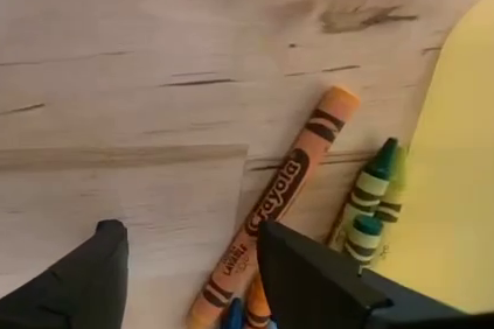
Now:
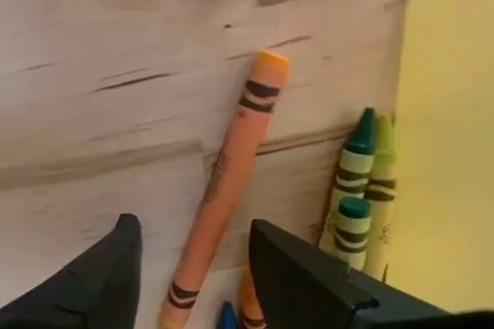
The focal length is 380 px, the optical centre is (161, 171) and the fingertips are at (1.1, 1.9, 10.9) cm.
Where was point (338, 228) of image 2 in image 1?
[349, 240]
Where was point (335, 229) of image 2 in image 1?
[346, 241]
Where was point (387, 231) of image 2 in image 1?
[387, 249]
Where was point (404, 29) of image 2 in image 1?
[433, 74]
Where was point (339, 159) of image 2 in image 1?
[356, 179]
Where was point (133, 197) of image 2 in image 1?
[177, 191]
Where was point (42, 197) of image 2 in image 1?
[92, 181]
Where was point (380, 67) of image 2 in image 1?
[407, 103]
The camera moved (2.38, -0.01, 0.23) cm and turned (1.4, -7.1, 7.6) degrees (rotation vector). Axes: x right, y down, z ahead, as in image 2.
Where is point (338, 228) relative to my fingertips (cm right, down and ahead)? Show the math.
Match in image 1: (349, 240)
Lens distortion: small
With the camera's turn undone = (349, 240) rotated by (-1.4, 7.1, -7.6) degrees = (422, 224)
Parallax in x = 422 - 338 = 84 px
Pixels from centre = 422 - 161 = 261 px
Depth = (focal length * move right - pixels from centre * move ahead) / parallax = (380 * 2.38 - 261 * 0.23) / 84 = (904.4 - 60.03) / 84 = 844.37 / 84 = 10.1 cm
Right of the camera = (x - centre x) * depth / focal length = (338 - 161) * 10.1 / 380 = 4.7 cm
Down from the camera = (y - centre y) * depth / focal length = (228 - 171) * 10.1 / 380 = 1.5 cm
Offset = (right, down, depth) - fingertips = (4.7, 1.5, 10.1) - (1.1, 1.9, 10.9) = (3.6, -0.4, -0.8) cm
Would the fingertips close on that exact spot? maybe
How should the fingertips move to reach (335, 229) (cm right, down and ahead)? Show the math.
Match in image 1: (346, 241)
Lens distortion: small
With the camera's turn undone = (346, 241) rotated by (-1.4, 7.1, -7.6) degrees = (418, 226)
Parallax in x = 418 - 335 = 83 px
Pixels from centre = 418 - 161 = 257 px
Depth = (focal length * move right - pixels from centre * move ahead) / parallax = (380 * 2.38 - 257 * 0.23) / 83 = (904.4 - 59.11) / 83 = 845.29 / 83 = 10.2 cm
Right of the camera = (x - centre x) * depth / focal length = (335 - 161) * 10.2 / 380 = 4.7 cm
Down from the camera = (y - centre y) * depth / focal length = (229 - 171) * 10.2 / 380 = 1.6 cm
Offset = (right, down, depth) - fingertips = (4.7, 1.6, 10.2) - (1.1, 1.9, 10.9) = (3.6, -0.3, -0.7) cm
Would the fingertips close on that exact spot? maybe
